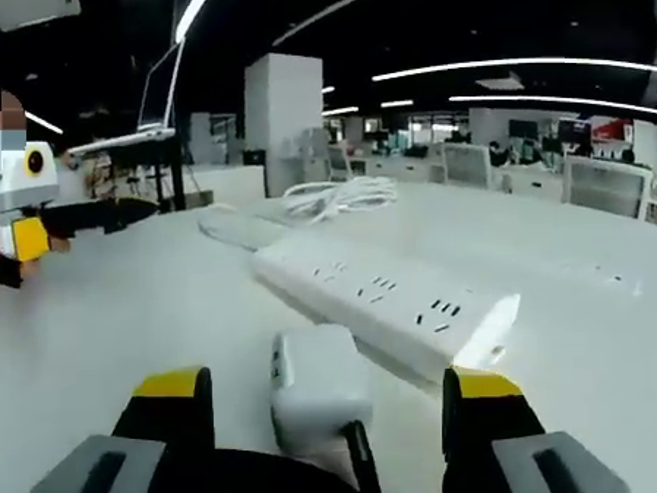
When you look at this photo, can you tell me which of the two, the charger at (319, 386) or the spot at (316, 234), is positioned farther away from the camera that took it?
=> Of the charger at (319, 386) and the spot at (316, 234), the one with the larger depth is the spot at (316, 234).
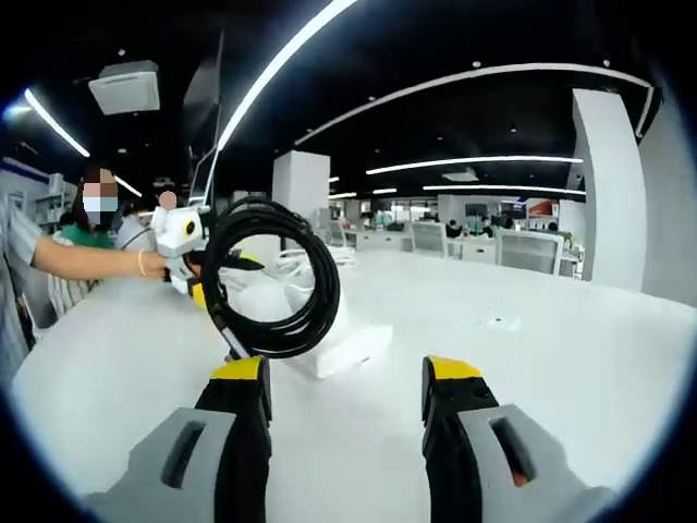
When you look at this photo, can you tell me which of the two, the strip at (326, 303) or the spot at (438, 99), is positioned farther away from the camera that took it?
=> Of the strip at (326, 303) and the spot at (438, 99), the one with the larger depth is the spot at (438, 99).
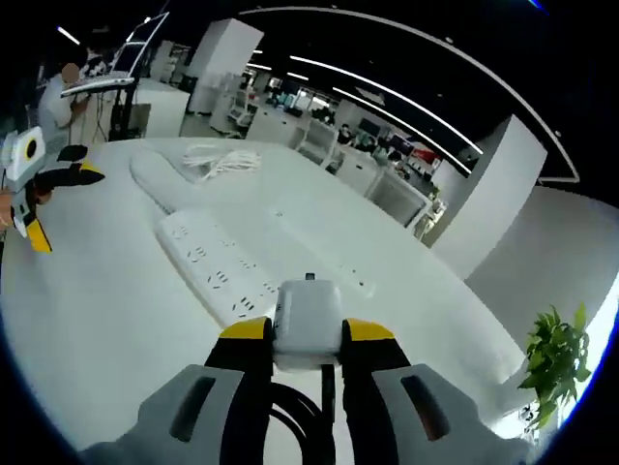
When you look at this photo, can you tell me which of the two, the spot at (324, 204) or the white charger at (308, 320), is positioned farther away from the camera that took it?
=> Of the spot at (324, 204) and the white charger at (308, 320), the one with the larger depth is the spot at (324, 204).
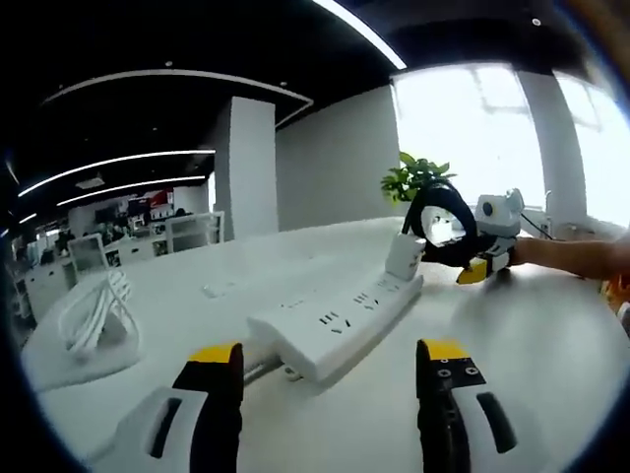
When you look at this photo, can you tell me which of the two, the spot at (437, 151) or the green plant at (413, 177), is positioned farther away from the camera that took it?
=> Of the spot at (437, 151) and the green plant at (413, 177), the one with the larger depth is the spot at (437, 151).
